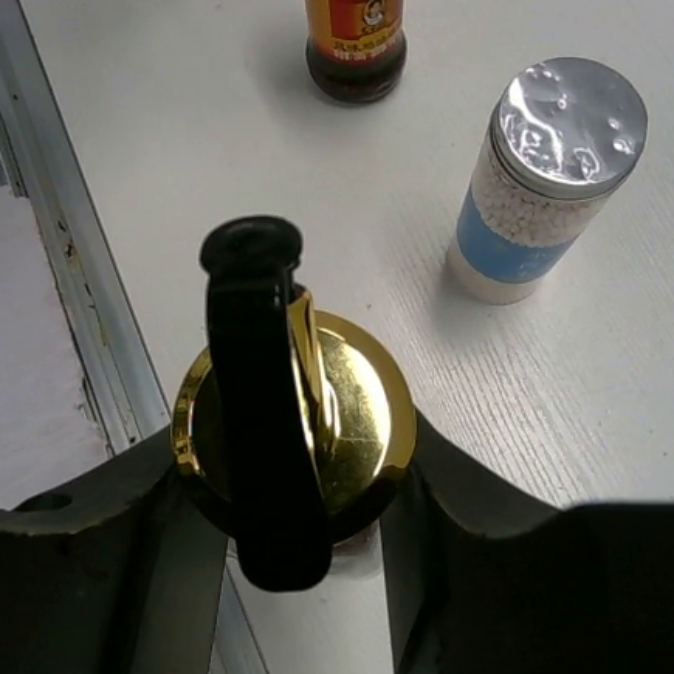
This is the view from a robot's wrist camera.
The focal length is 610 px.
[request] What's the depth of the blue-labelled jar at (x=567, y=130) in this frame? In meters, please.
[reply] 0.229 meters
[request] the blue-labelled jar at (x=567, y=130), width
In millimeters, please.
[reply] 56 millimeters
